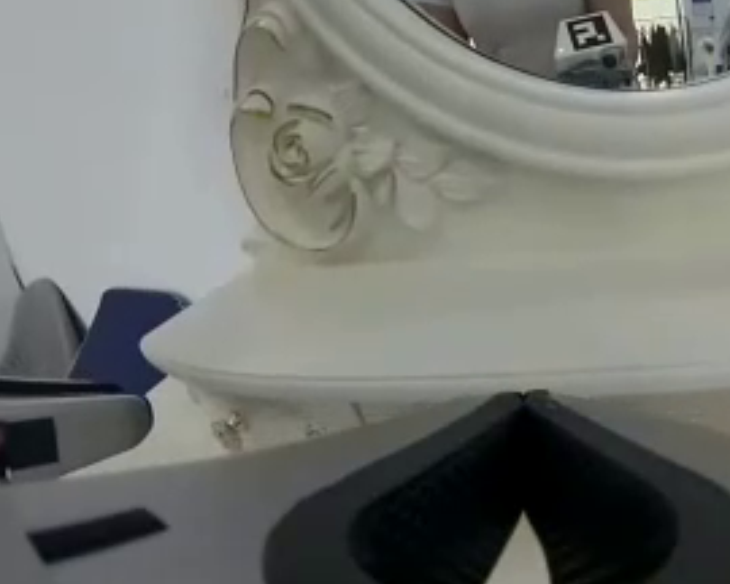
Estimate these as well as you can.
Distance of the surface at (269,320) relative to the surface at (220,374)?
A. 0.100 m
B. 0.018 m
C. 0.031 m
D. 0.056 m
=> D.
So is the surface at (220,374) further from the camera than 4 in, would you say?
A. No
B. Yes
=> B.
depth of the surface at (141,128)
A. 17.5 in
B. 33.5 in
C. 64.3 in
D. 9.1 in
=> A.
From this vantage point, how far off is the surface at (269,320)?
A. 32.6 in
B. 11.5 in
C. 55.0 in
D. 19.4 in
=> B.
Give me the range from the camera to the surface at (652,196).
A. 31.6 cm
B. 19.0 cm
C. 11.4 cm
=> B.
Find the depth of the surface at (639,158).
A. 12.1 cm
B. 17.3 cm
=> B.
